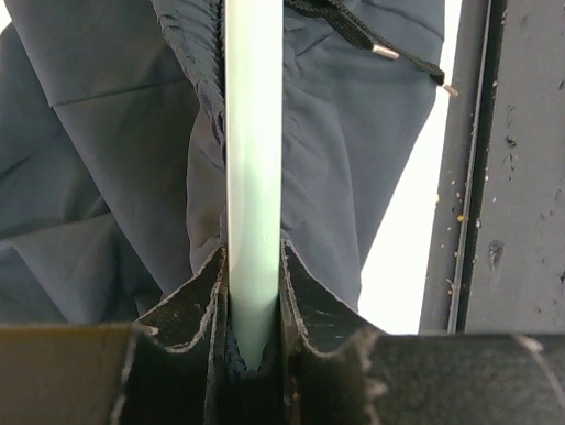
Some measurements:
the spot at pixel (109,406) or the spot at pixel (386,40) nearer to camera -> the spot at pixel (109,406)
Tell me how far into the scene the spot at pixel (331,71) sits, measured from the camera. -> 0.24 meters
how about the spot at pixel (245,394), is it farther than 0.08 meters from the camera
Return a boolean. -> true
The spot at pixel (245,394) and the spot at pixel (157,200): distance? -> 0.16 meters
